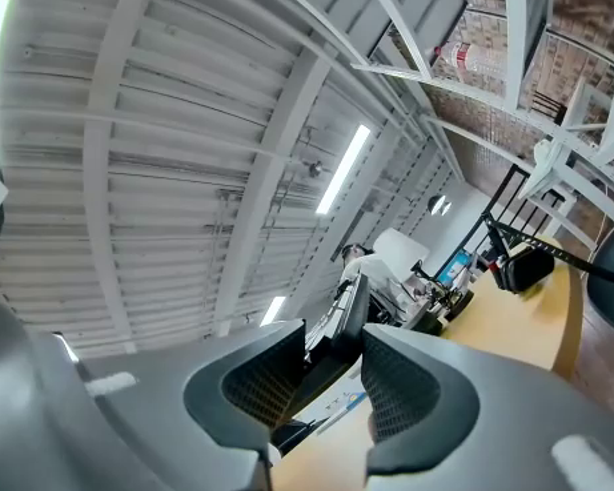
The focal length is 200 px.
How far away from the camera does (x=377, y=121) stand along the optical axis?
107.02 inches

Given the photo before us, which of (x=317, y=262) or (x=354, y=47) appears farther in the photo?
(x=317, y=262)

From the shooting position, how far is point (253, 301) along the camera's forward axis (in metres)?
4.171

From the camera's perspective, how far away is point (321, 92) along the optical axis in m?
2.007

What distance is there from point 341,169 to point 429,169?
3.197 meters

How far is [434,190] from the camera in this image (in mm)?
4197

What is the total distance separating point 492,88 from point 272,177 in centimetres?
243.1

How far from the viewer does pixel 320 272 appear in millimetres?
4426

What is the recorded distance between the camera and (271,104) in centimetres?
185.9

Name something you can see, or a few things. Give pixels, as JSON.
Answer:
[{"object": "keyboard", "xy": [344, 325]}]

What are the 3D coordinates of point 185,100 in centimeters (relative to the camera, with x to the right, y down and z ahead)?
(-113.1, -125.4, 144.2)

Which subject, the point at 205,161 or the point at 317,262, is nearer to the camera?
the point at 205,161

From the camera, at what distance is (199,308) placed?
10.991 ft

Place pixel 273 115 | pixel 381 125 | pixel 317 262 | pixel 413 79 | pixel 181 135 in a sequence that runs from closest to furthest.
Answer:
pixel 413 79 < pixel 181 135 < pixel 273 115 < pixel 381 125 < pixel 317 262

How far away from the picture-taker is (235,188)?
7.639 ft

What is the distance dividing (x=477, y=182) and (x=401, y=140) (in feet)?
7.328

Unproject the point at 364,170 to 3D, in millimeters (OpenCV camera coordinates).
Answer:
(988, -1316, 3287)

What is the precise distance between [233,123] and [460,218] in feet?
16.063
